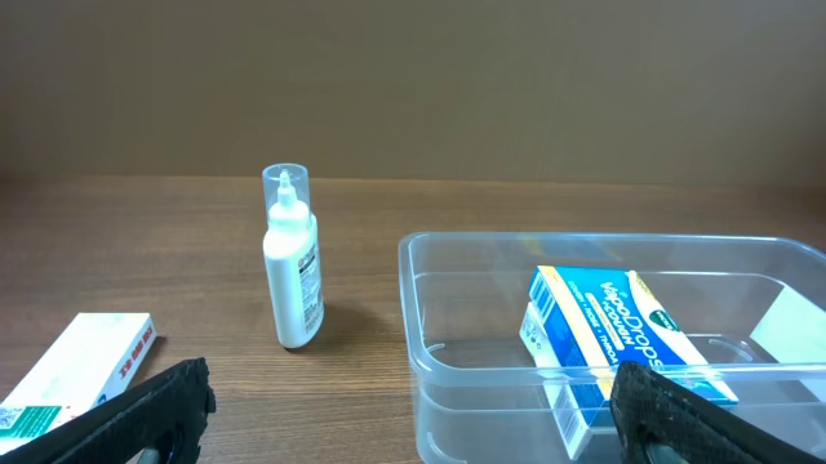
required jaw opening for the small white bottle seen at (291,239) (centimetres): 3.7
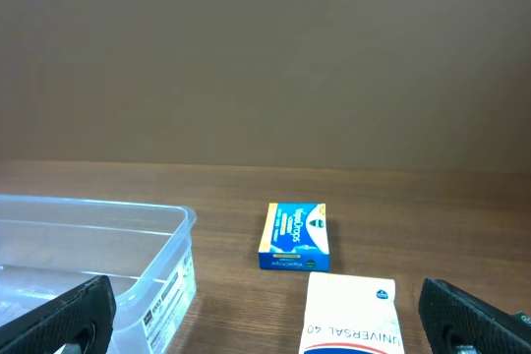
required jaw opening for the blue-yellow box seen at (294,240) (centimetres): 7.9
